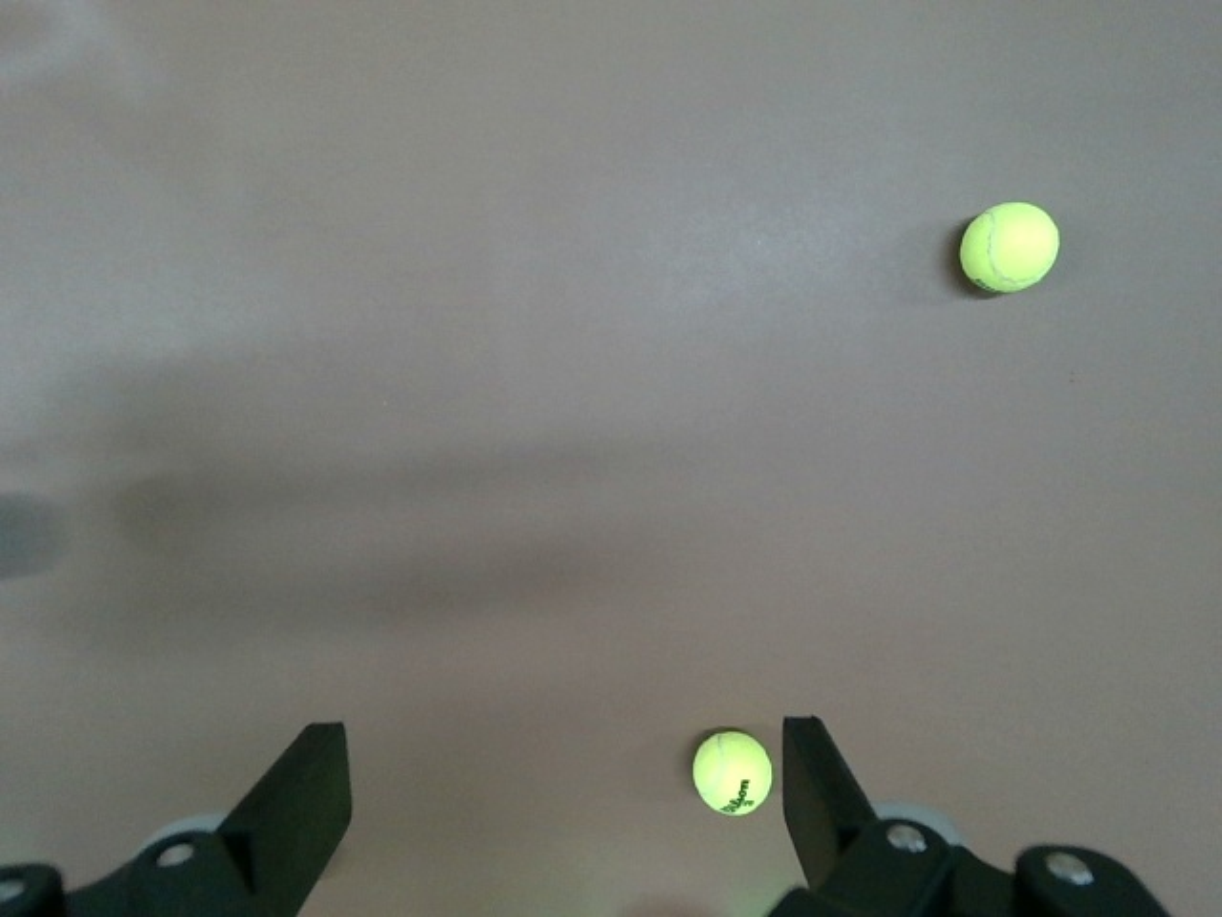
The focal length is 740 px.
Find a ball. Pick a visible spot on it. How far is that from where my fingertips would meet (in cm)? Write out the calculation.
Where the fingertips would meet: at (566, 730), depth ≈ 16.4 cm
Ball: at (1012, 243), depth ≈ 54.5 cm
Forward = object depth - fingertip depth = 54.5 - 16.4 = 38.1 cm
Right of the fingertips ≈ 30.6 cm
Down from the fingertips ≈ -22.2 cm
Total distance = √(forward² + right² + down²) = √(38.1² + 30.6² + (-22.2)²) = 53.7 cm
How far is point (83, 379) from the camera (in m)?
0.651
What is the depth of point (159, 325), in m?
0.640
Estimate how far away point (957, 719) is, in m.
0.671
